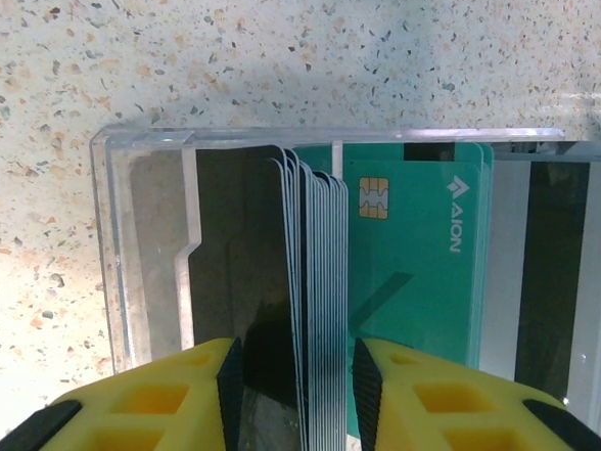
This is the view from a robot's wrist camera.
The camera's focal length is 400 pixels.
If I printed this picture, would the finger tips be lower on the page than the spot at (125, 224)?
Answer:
Yep.
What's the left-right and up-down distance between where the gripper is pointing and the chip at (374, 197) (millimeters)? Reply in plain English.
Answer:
Pointing the fingers straight at the chip at (374, 197) calls for a shift of 20 mm right and 28 mm up.
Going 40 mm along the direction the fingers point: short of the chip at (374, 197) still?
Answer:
Nope.
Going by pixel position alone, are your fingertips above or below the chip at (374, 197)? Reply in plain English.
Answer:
The fingertips appear below the chip at (374, 197) in the camera image.
